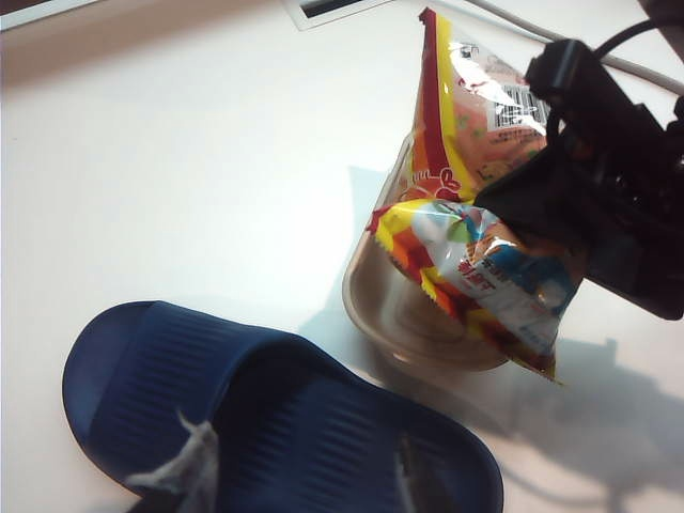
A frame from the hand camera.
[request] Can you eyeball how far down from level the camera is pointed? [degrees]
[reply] 61°
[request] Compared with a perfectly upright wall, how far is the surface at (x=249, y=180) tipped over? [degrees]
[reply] 90°
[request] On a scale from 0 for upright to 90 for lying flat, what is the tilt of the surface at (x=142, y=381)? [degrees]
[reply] 69°
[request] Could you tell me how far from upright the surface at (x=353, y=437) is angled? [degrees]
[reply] 85°
